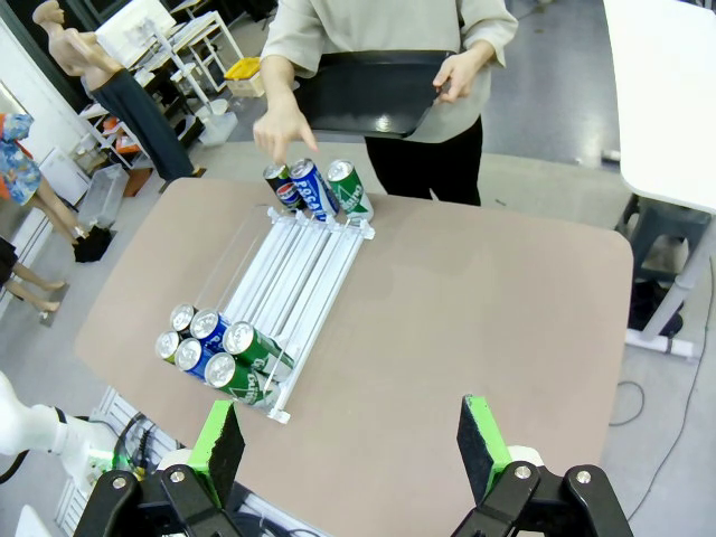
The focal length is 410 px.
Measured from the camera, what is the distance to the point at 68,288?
8.876 ft

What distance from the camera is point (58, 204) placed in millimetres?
2463

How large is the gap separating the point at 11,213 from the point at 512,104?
4555 mm

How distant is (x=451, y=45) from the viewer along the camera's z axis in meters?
0.69

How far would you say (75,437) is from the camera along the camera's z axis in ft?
2.42

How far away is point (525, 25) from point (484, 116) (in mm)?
1307

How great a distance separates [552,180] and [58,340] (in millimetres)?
3385

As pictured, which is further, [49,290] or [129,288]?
[49,290]

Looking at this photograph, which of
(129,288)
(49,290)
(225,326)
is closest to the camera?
(225,326)

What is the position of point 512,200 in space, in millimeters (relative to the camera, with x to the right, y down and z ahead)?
(728, -354, 1797)

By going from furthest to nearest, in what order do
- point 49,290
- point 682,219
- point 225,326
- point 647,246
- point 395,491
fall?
point 49,290, point 647,246, point 682,219, point 225,326, point 395,491

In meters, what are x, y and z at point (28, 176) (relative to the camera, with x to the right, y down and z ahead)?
(-2.333, -0.705, 2.120)

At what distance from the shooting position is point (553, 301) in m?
0.57

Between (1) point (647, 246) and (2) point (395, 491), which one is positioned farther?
(1) point (647, 246)

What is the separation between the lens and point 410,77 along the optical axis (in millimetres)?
717

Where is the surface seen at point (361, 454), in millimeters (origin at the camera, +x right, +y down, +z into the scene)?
(5, 260, 550)

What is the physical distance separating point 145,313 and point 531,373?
814 millimetres

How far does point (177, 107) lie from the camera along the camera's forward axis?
2867 millimetres

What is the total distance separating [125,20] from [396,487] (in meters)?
3.03

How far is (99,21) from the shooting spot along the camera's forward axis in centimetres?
292.3

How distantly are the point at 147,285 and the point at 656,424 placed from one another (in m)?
1.70

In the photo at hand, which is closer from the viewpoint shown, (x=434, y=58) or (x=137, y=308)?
(x=434, y=58)

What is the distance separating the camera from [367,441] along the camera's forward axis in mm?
558
